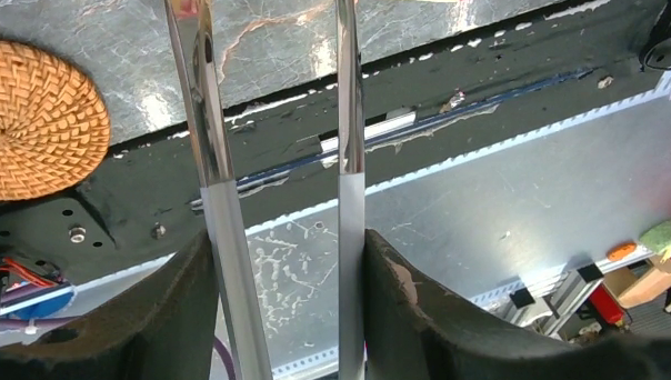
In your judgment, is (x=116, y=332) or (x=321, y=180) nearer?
(x=116, y=332)

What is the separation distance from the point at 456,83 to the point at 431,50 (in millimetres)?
39

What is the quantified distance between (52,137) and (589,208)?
563 mm

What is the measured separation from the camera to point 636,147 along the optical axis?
49.9cm

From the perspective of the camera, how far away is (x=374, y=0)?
255 millimetres

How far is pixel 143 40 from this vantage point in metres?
0.224

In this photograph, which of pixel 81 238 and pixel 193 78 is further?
pixel 81 238

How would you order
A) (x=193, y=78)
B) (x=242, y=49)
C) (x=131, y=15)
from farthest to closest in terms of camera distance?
(x=242, y=49), (x=131, y=15), (x=193, y=78)

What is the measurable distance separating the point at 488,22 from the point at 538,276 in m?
0.520

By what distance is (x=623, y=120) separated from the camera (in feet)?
1.465

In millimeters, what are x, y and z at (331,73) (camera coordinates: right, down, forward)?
(-3, -69, 285)

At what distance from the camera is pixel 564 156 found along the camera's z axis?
46.1cm

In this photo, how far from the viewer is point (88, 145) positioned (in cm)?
25.3

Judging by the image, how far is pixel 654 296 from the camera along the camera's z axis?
300.9cm

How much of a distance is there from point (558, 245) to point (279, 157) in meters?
0.465

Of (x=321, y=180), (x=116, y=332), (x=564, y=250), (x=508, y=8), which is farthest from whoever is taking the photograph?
(x=564, y=250)

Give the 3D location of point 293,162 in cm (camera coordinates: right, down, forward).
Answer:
(-3.0, -1.9, 33.5)

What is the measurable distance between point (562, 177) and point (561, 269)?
0.291 metres

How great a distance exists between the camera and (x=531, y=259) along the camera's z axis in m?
0.653

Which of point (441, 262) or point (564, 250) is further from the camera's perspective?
point (564, 250)

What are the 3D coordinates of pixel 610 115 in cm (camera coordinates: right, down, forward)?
(23.5, -6.5, 43.1)

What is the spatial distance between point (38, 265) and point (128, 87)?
0.534 ft

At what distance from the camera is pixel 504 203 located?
19.59 inches
